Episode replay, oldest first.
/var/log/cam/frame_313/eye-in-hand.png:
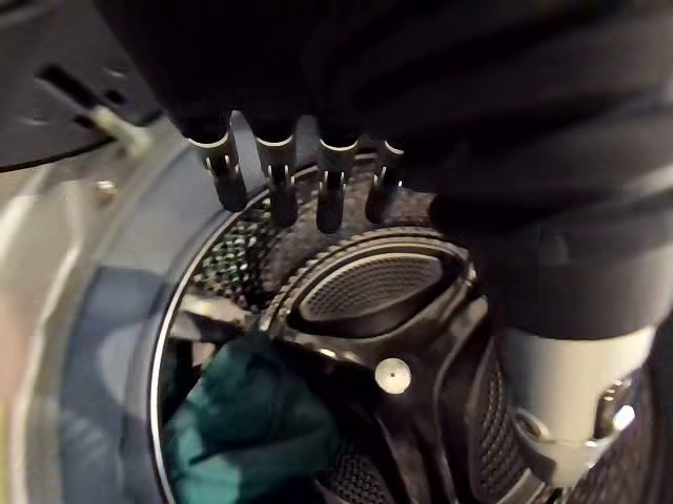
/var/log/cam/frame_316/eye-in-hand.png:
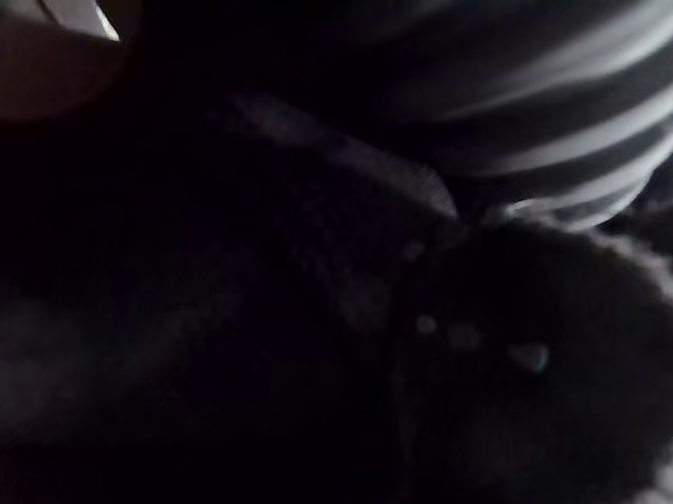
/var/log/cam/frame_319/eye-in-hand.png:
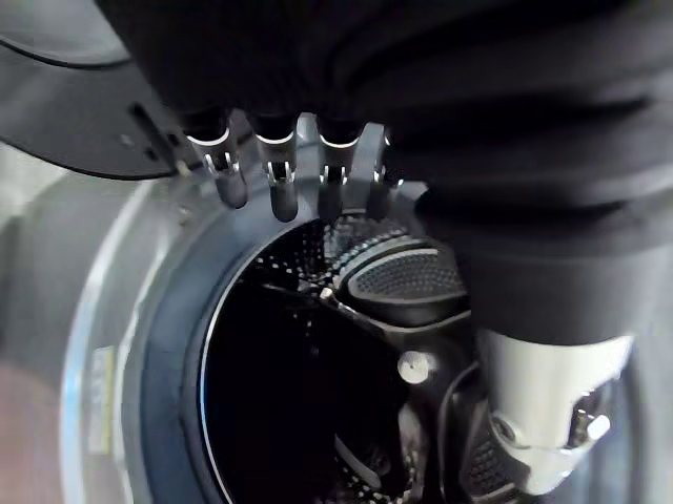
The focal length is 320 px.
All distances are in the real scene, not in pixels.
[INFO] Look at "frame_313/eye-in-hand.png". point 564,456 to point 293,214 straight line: 6.2in
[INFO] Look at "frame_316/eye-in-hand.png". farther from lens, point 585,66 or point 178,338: point 178,338
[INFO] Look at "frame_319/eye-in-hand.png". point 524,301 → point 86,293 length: 10.9in
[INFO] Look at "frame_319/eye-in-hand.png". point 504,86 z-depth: 2.2in
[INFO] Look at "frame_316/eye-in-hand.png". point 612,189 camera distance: 4.1in
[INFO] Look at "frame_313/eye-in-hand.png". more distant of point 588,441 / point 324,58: point 588,441
